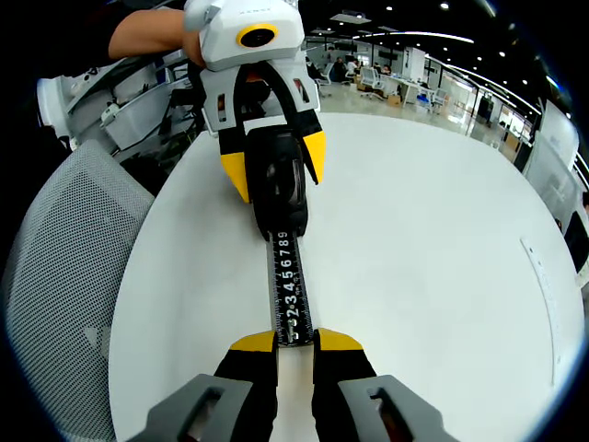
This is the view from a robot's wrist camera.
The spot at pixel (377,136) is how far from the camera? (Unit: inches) 12.6 inches
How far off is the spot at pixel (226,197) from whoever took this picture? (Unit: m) 0.215 meters
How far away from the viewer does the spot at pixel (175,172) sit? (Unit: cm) 27.7 centimeters
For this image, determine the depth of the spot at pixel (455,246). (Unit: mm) 156 millimeters
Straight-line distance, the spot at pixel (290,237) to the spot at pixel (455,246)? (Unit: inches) 6.8 inches
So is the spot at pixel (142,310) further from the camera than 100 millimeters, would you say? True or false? true
